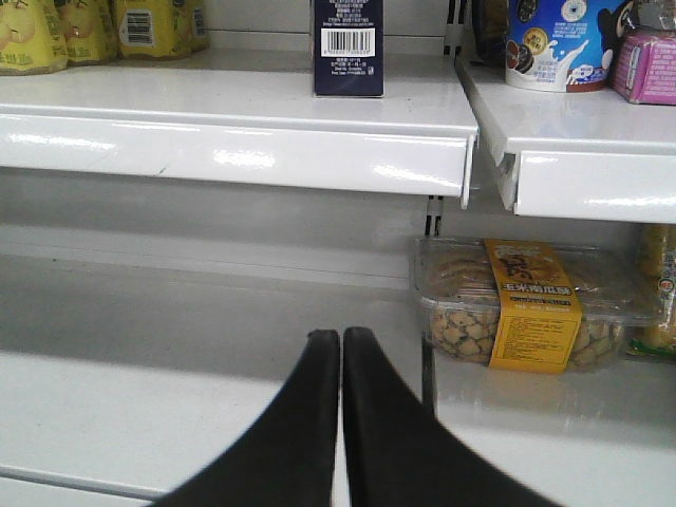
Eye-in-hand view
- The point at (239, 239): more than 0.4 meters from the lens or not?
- Yes.
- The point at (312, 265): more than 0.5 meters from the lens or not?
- Yes.
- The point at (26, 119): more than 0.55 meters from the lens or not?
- No.
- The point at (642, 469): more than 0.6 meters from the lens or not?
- No.
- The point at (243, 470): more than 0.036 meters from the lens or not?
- Yes.
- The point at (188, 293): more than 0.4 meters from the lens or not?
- Yes.
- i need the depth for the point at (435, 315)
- About 0.540 meters.
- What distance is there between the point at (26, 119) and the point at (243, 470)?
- About 0.284 meters.
